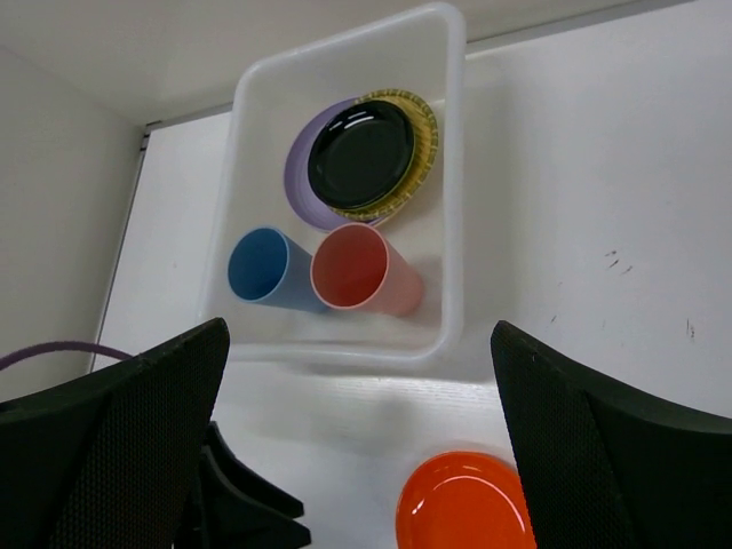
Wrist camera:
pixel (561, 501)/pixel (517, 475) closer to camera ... pixel (561, 501)
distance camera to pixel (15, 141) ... 29 inches
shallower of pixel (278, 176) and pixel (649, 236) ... pixel (649, 236)
